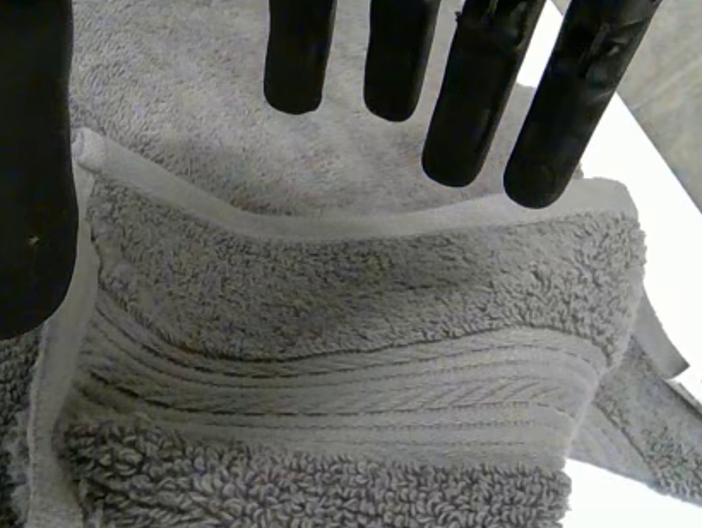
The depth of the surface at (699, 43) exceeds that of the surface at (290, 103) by 465 mm.
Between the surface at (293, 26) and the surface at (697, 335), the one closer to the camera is the surface at (293, 26).
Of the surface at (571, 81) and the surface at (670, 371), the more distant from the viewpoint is the surface at (670, 371).
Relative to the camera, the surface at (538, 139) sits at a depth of 138 mm.
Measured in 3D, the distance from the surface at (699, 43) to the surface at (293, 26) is 597 mm.
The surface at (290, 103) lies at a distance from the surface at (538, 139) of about 62 mm.
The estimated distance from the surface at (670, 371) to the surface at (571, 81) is 200 mm.
